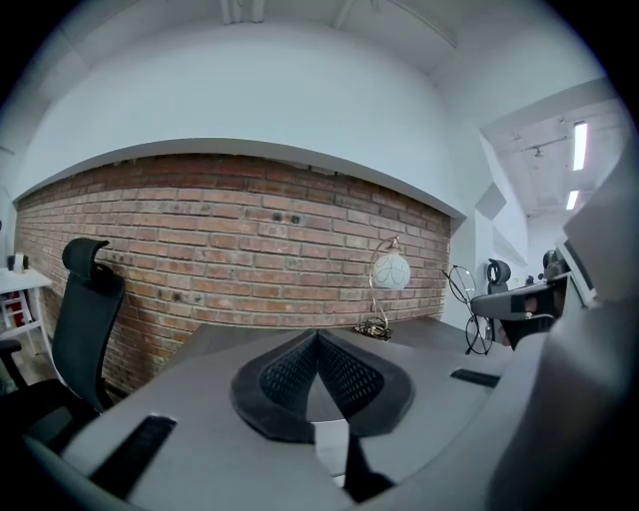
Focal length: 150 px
Find the distance between the spot at pixel column 280, row 365 and the camera. No need to be exact.
=> 7 cm
Find the distance between the spot at pixel column 384, row 209 and the camera. No need to be exact.
=> 70 cm
Find the distance between the spot at pixel column 319, row 129 and the camera. No need to be exact.
=> 46 cm
Find the distance between the spot at pixel column 304, row 186 and the camera. No need to be exact.
=> 59 cm
